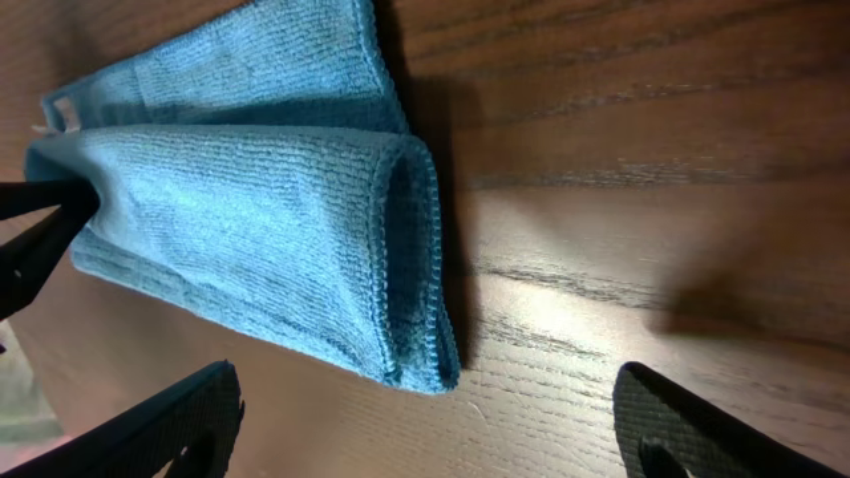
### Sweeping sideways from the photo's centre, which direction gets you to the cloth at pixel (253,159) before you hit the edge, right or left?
Left.

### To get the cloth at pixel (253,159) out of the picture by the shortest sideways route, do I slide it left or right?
Left.

